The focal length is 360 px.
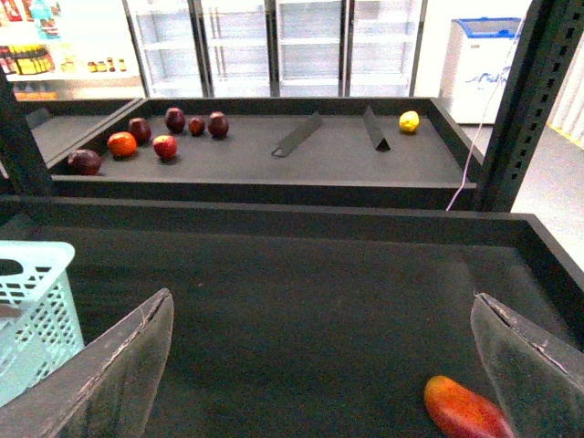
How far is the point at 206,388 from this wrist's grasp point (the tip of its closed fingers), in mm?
479

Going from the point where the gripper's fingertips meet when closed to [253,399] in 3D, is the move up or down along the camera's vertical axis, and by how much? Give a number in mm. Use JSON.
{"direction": "down", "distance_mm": 220}

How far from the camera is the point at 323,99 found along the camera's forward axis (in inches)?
57.65

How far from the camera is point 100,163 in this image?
1076mm

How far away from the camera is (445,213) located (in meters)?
0.743

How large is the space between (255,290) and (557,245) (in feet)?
1.831

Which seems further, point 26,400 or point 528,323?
point 528,323

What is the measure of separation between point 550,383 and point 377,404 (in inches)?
18.20

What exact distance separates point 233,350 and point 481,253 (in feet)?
1.721

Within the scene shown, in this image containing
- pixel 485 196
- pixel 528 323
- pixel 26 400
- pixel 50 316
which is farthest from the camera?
pixel 485 196

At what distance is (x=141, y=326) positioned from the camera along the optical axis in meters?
0.080

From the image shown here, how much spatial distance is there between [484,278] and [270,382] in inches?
17.25

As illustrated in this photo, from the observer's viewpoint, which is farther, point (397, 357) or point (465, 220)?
point (465, 220)

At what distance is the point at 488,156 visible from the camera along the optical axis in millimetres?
736

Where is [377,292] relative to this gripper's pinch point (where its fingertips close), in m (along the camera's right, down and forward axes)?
(0.145, 0.102, 0.554)

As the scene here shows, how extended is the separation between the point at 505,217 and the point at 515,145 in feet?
0.478

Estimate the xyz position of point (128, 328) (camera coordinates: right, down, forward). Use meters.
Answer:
(-0.036, 0.023, 0.079)

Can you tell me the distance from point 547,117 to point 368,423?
1.920ft

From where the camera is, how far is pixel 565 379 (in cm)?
6.9

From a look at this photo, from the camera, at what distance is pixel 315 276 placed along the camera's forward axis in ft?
2.268

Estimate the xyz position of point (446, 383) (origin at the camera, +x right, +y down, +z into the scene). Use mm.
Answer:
(199, 207, 465)

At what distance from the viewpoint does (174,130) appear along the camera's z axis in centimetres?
136.7

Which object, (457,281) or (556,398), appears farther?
(457,281)

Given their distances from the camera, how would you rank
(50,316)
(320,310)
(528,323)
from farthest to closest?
(320,310)
(50,316)
(528,323)

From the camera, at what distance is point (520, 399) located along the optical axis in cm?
8.2

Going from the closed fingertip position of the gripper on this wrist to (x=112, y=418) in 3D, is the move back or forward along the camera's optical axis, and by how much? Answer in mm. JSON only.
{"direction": "back", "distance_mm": 30}

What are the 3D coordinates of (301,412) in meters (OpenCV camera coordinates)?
(0.012, 0.251, 0.479)
